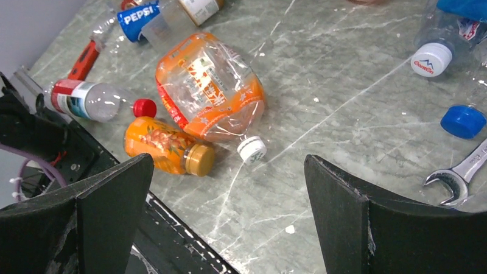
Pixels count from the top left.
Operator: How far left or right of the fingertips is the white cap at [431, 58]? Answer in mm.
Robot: Right: 198 mm.
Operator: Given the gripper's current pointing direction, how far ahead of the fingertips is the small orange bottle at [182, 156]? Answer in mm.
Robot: Around 97 mm.
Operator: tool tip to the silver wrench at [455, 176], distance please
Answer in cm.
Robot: Around 24 cm.
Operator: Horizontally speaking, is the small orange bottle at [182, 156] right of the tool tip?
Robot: No.
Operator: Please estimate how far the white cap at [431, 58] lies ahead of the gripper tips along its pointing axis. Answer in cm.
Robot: Around 14 cm.
